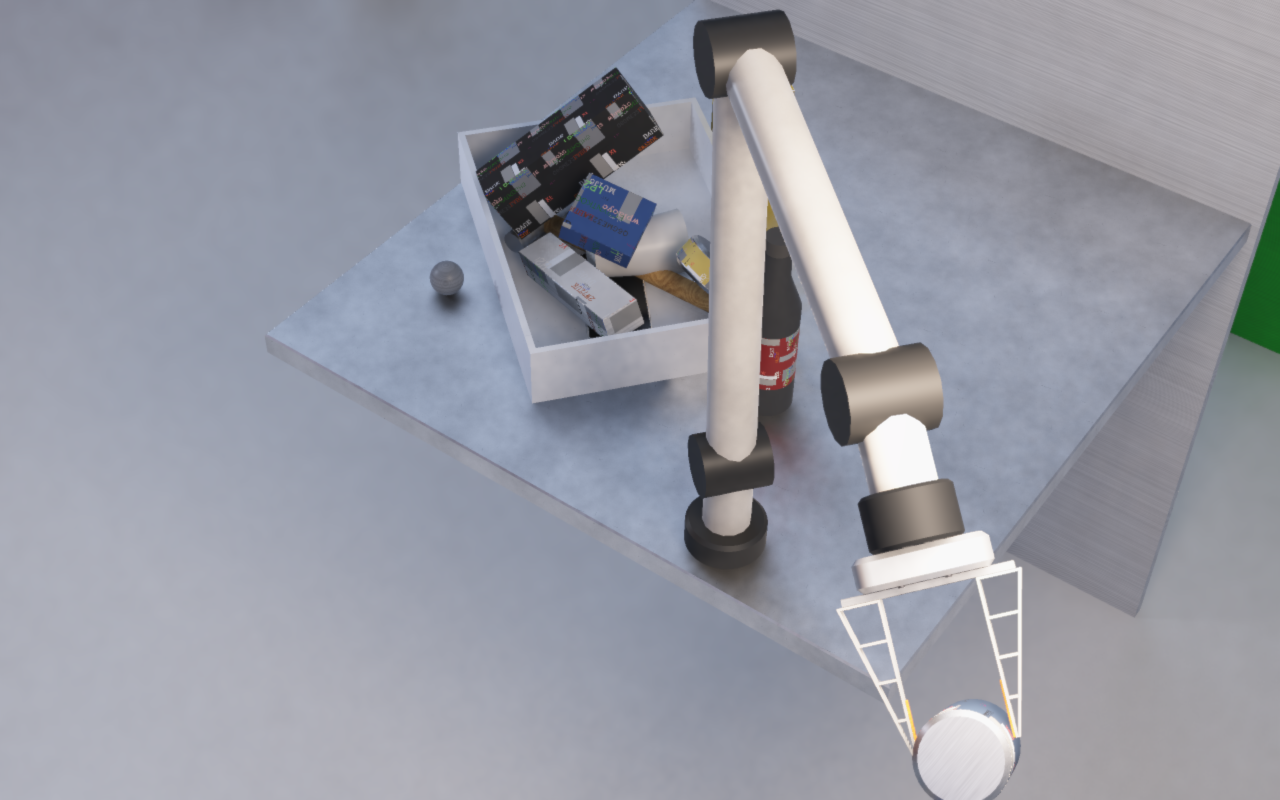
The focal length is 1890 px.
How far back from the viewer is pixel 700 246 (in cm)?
210.2

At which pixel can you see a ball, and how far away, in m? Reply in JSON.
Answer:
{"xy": [446, 277], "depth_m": 2.171}

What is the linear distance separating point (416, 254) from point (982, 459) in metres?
0.710

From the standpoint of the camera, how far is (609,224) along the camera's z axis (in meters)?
2.147

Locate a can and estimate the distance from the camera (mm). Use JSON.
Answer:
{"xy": [966, 752], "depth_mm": 1265}

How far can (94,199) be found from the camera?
3.507 meters

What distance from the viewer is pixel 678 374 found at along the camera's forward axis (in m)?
2.106

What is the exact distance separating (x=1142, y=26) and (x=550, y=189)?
0.728m

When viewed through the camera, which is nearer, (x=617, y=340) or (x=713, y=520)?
(x=713, y=520)

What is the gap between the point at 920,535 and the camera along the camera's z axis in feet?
4.306

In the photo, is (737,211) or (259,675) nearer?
(737,211)

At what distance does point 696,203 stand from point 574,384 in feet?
1.186

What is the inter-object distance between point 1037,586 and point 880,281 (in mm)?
850

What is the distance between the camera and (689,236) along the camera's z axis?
2.276m

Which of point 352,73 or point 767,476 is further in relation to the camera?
point 352,73

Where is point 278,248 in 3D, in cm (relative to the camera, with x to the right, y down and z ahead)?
(-65.2, -27.3, 341.7)

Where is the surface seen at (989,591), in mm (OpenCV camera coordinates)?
(532, 291, 2882)

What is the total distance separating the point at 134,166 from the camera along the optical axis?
3.578 metres

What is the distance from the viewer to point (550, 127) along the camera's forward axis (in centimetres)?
220.7
